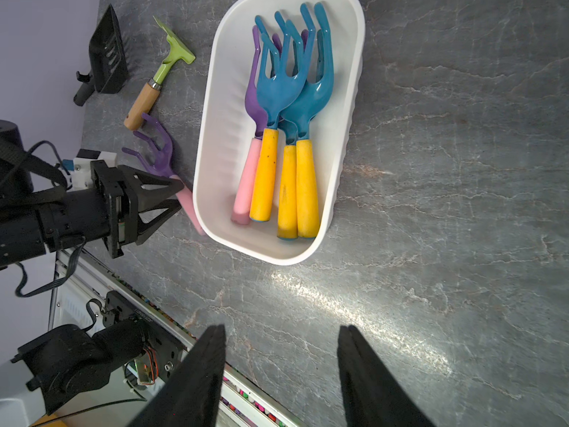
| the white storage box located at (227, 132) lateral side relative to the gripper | left |
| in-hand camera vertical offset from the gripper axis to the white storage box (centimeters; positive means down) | -2.4 |
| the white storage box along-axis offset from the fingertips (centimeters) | 24.5 |
